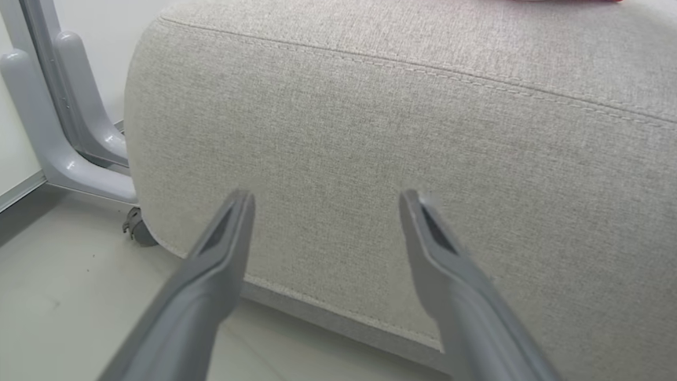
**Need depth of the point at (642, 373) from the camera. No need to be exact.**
26 cm.

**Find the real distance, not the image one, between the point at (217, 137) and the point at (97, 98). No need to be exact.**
41 cm.

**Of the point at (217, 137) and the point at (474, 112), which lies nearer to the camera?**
The point at (474, 112).

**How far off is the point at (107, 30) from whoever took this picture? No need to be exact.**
56 cm.

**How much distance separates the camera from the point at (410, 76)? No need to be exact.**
23 cm.

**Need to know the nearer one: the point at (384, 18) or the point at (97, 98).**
The point at (384, 18).

